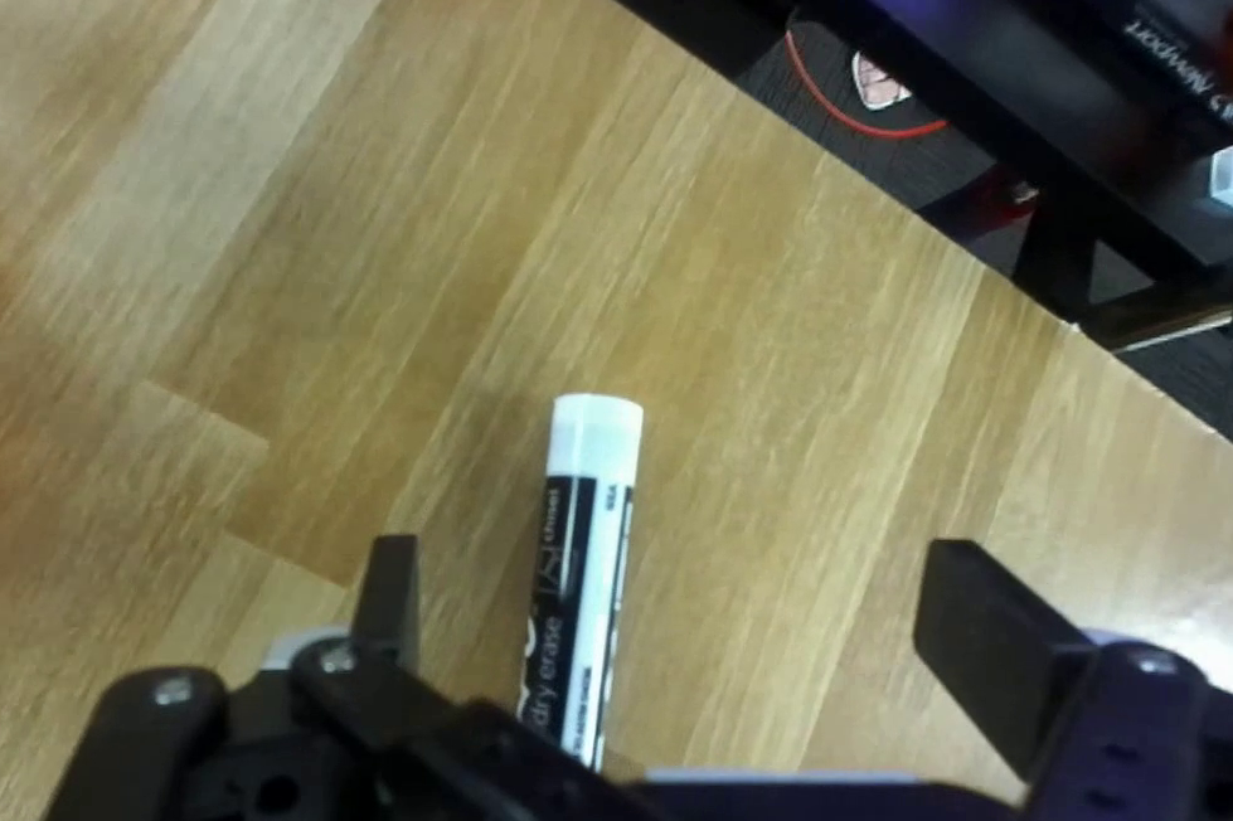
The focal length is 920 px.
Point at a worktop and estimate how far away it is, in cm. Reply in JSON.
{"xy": [766, 377], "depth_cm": 21.6}
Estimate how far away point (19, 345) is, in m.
0.169
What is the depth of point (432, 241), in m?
0.195
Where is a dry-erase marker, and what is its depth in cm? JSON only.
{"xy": [586, 573], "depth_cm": 17.5}
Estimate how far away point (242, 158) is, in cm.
18.4
